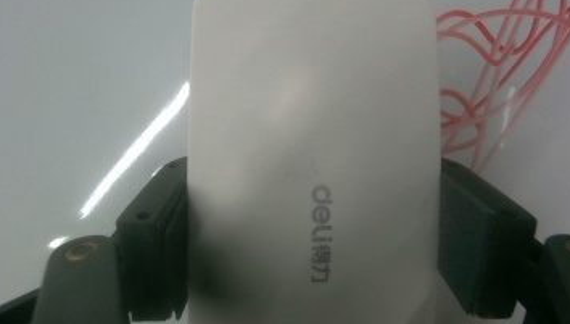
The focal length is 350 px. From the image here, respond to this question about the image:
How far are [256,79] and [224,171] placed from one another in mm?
23

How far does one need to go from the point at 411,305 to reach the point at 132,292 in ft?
0.210

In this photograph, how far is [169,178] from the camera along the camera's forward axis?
0.085m

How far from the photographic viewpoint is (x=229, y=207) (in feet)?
0.268

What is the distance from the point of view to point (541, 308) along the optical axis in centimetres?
6.3

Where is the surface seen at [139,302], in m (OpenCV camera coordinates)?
(-0.030, 0.029, 0.071)

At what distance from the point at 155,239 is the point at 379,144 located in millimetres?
53

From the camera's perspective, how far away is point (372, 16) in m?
0.082

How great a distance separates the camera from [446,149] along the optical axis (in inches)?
4.53

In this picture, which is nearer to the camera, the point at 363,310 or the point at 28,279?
the point at 363,310

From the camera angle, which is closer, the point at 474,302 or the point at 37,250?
the point at 474,302

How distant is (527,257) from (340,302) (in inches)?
1.58

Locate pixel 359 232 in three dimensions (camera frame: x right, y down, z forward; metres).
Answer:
(0.018, 0.017, 0.083)

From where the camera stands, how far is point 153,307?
0.071 meters

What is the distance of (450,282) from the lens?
0.268 feet

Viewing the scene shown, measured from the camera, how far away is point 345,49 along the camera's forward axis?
8.2 centimetres

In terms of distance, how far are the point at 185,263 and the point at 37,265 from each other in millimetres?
76

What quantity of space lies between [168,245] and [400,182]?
0.177 ft

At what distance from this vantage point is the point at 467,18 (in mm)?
114

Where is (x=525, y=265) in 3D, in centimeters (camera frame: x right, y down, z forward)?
(4.6, 2.0, 6.8)

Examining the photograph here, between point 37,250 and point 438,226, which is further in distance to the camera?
point 37,250
